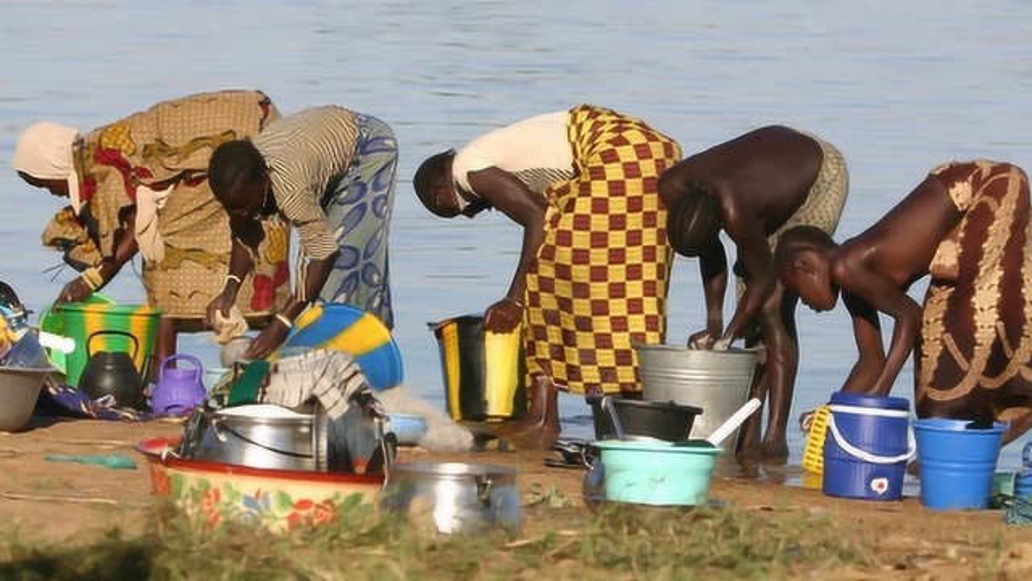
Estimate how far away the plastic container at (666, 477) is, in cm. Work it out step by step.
Endpoints: (596, 446), (722, 449)
Actual span ≈ 33.4 cm
Span in the image = √((722 − 596)² + (449 − 446)²) = 126 px
Focal length ≈ 5220 px
Depth = focal length × actual span ÷ span in the image = 5220 × 33.4 ÷ 126 = 1383.7 cm
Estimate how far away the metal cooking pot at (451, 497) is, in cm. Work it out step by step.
Endpoints: (381, 498), (521, 501)
Actual span ≈ 34.3 cm
Span in the image = √((521 − 381)² + (501 − 498)²) = 140 px
Depth = focal length × actual span ÷ span in the image = 5220 × 34.3 ÷ 140 = 1278.9 cm
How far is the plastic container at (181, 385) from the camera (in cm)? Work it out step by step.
Endpoints: (178, 353), (178, 415)
Actual span ≈ 23.6 cm
Span in the image = 415 − 353 = 62 px
Depth = focal length × actual span ÷ span in the image = 5220 × 23.6 ÷ 62 = 1987.0 cm
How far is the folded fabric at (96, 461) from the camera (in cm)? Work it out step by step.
Endpoints: (45, 457), (136, 462)
Actual span ≈ 28.5 cm
Span in the image = √((136 − 45)² + (462 − 457)²) = 91 px
Depth = focal length × actual span ÷ span in the image = 5220 × 28.5 ÷ 91 = 1634.8 cm
